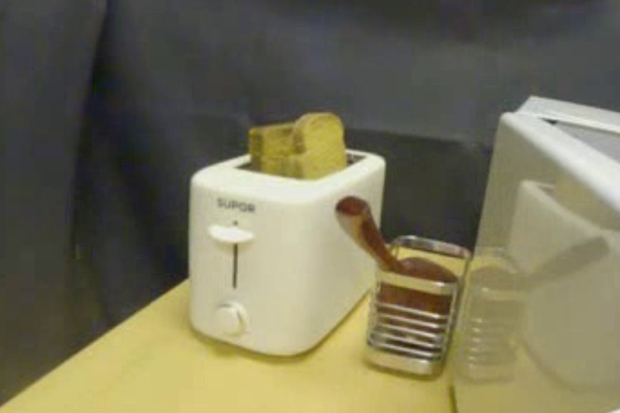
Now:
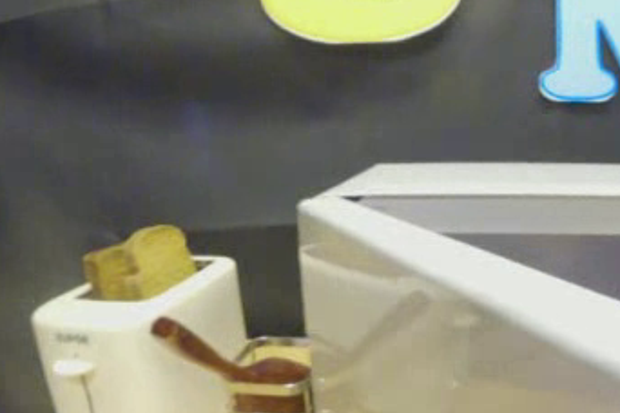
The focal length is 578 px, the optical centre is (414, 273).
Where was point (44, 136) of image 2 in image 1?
[194, 19]
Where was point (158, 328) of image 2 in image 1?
[344, 206]
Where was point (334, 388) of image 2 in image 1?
[501, 300]
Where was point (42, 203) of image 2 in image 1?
[179, 80]
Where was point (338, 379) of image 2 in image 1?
[508, 291]
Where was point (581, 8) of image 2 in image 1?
out of view
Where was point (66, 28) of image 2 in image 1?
out of view
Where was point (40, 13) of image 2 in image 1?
out of view
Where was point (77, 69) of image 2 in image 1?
out of view
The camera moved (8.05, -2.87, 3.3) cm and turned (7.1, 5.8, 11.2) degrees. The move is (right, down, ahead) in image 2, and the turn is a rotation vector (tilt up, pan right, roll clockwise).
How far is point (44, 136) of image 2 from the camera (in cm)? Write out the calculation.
Same point in image 1: (194, 19)
Lens distortion: too large to triangulate
Estimated depth ≈ 72.4 cm
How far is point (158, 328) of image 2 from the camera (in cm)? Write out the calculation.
Same point in image 1: (344, 206)
Lens distortion: too large to triangulate
Estimated depth ≈ 38.7 cm
